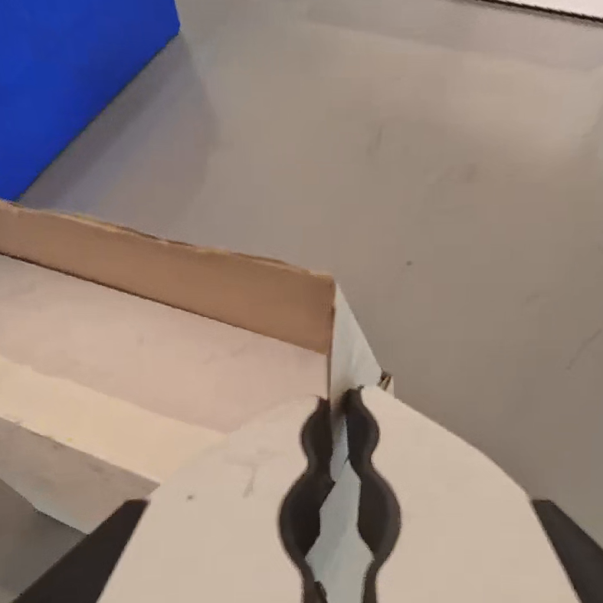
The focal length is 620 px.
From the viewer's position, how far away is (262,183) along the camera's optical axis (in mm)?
401

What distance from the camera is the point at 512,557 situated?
0.251 ft

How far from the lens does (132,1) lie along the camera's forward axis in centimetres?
48.5

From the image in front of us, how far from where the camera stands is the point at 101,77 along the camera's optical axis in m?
0.475

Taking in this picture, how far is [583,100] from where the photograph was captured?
404 mm

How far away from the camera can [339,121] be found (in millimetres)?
431

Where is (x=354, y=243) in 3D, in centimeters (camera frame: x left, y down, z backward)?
(-3.1, -2.7, -35.4)

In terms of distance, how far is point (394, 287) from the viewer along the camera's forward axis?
0.326 meters

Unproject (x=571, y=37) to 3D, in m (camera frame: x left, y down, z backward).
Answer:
(-0.183, -0.167, -0.451)

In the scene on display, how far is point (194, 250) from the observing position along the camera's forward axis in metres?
0.148

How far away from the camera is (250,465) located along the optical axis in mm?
99

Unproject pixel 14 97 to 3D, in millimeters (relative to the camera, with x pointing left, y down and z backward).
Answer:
(164, -109, -412)
